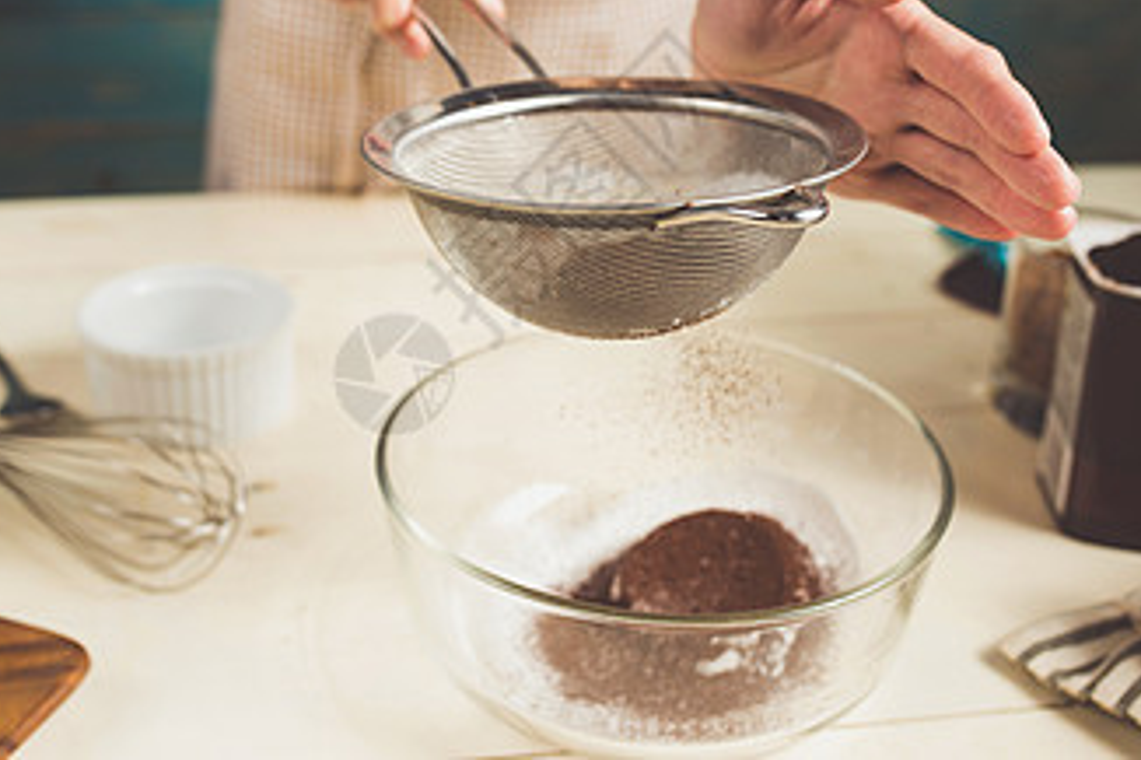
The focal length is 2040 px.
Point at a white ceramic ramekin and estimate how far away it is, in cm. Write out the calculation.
Position in the image: (190, 348)
Edges: (78, 323), (292, 365)
Apparent size = sqrt((292 - 78)**2 + (365 - 323)**2) = 218 px
Physical size ~ 9.5 cm
Depth = focal length * physical size / apparent size = 2040 * 9.5 / 218 = 88.9 cm
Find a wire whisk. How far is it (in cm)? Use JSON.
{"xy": [110, 478], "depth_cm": 85.5}
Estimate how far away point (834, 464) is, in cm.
82.2
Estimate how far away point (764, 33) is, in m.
0.850
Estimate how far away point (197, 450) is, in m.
0.874
